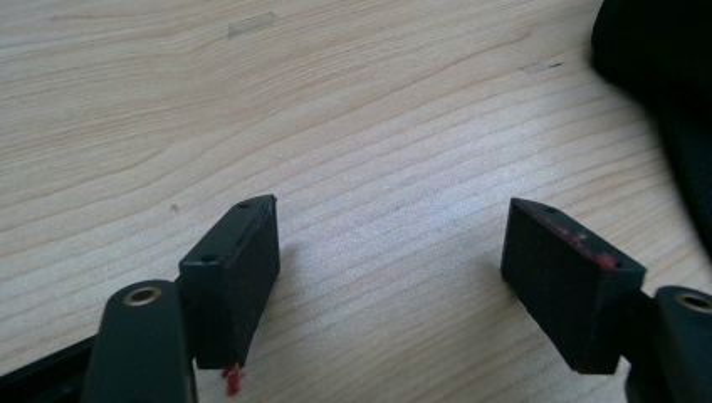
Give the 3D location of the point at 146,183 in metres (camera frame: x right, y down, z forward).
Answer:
(-0.069, -0.006, 0.120)

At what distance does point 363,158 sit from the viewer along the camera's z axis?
0.412 ft

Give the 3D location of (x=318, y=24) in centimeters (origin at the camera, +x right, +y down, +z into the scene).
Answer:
(-1.6, -7.9, 16.1)

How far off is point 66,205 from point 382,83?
11.7 cm

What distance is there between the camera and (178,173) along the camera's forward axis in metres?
0.122

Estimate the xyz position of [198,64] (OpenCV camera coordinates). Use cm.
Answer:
(-6.3, -5.6, 14.8)

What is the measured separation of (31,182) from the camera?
12.0 cm

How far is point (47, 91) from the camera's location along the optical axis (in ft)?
0.460

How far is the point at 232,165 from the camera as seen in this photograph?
0.405 ft

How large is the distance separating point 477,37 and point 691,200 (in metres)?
0.099

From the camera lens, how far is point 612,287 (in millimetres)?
57

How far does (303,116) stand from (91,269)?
82mm

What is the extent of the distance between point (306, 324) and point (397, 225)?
0.131 ft

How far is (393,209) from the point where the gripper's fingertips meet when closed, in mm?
6

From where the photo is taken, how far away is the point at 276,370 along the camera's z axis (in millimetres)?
93

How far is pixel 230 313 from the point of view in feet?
0.213

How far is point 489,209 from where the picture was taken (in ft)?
0.382

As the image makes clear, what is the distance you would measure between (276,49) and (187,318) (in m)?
0.122

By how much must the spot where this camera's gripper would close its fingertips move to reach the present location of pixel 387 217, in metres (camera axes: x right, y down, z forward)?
(0.000, -0.001, 0.002)

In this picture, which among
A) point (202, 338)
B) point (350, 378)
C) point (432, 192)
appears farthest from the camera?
point (432, 192)

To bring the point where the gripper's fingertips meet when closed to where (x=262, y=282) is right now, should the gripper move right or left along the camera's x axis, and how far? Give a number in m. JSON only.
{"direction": "left", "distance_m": 0.031}

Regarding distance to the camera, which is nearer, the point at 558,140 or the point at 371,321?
the point at 371,321

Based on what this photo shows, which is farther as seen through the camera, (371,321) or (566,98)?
(566,98)

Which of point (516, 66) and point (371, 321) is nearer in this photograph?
point (371, 321)

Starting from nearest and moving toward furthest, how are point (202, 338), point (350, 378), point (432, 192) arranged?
1. point (202, 338)
2. point (350, 378)
3. point (432, 192)

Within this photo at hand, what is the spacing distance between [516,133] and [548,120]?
1.5 centimetres

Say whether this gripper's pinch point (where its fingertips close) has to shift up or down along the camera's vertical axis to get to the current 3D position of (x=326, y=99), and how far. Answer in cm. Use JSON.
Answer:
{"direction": "up", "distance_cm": 4.5}
